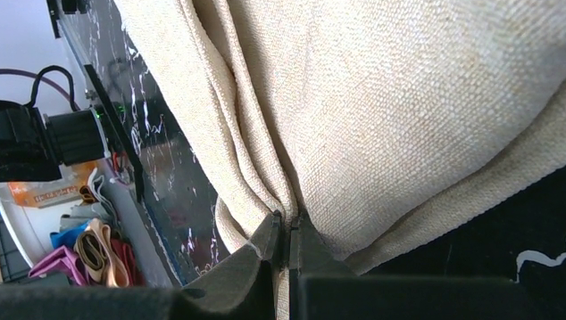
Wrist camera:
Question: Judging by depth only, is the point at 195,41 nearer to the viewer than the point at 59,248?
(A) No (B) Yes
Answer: (B) Yes

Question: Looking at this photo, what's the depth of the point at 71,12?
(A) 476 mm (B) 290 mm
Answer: (A) 476 mm

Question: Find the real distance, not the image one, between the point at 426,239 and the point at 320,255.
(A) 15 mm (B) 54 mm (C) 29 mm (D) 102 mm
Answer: (C) 29 mm

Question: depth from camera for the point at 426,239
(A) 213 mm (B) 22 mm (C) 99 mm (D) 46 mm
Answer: (C) 99 mm

